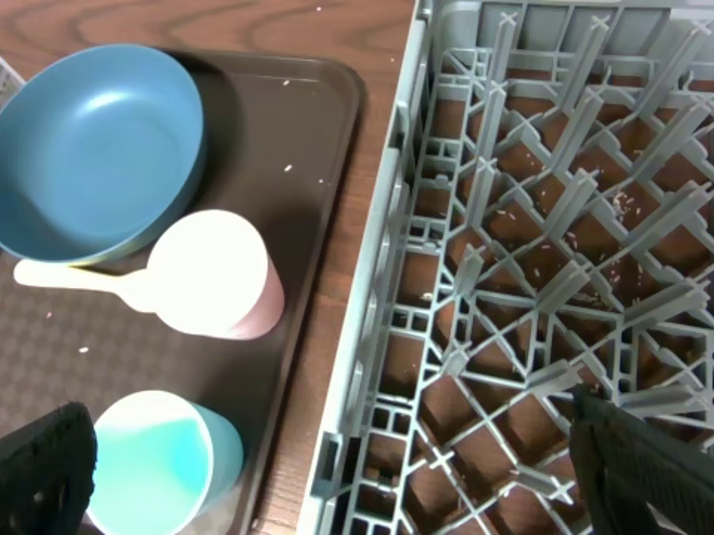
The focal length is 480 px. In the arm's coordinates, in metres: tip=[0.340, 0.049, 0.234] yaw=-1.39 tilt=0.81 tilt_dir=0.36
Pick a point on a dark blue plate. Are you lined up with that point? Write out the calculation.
Dark blue plate: at (89, 149)
Spot straight below the gripper: (390, 448)
Error right in the image: about -0.263 m
Error up in the image: about 0.253 m
Image right, in the arm's axes = (cos(yaw), sin(yaw)) = (cos(-1.39), sin(-1.39)) = (0.180, -0.984)
Image up, in the arm's axes = (-sin(yaw), cos(yaw)) = (0.984, 0.180)
Move = error right * image right + error up * image up = -0.263 * (0.180, -0.984) + 0.253 * (0.984, 0.180) = (0.202, 0.304) m
New position = tip + move = (0.340, 0.049) + (0.202, 0.304) = (0.542, 0.353) m
Length of the move = sqrt(0.202^2 + 0.304^2) = 0.365 m
Lined up (within 0.02 m)? 0.365 >= 0.02, so no
